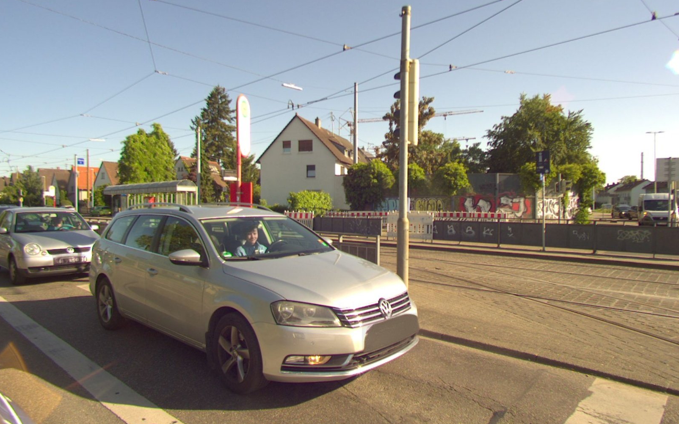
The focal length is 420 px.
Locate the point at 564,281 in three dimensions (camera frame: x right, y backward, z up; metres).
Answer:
(4.72, -8.77, -1.42)

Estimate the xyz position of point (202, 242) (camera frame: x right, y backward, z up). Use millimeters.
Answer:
(-1255, -3918, -274)

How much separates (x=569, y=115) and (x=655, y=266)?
46033 mm

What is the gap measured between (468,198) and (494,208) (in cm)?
181

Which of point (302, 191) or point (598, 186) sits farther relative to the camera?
point (302, 191)

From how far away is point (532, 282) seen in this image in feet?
28.3

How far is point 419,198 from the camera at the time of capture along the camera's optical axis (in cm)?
2874

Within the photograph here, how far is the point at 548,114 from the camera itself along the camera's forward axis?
49338mm

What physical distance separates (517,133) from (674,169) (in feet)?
104

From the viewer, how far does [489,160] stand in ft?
172

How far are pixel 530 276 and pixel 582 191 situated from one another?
25.6 m

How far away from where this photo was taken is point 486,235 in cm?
1446

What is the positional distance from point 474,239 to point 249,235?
439 inches

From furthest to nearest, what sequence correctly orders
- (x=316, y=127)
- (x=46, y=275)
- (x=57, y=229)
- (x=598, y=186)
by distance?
(x=316, y=127) > (x=598, y=186) > (x=57, y=229) > (x=46, y=275)

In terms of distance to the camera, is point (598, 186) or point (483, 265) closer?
point (483, 265)

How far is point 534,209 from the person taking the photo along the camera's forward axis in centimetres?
2841

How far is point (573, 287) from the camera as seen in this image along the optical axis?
8116 millimetres

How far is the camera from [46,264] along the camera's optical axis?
26.0 feet

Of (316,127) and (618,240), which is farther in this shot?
(316,127)

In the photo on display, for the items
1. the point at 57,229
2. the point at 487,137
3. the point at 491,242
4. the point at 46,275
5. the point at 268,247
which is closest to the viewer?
the point at 268,247

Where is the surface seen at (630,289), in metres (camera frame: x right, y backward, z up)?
(5.50, -7.88, -1.42)

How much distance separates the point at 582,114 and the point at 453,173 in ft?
102

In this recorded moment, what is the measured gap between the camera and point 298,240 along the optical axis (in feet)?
16.2
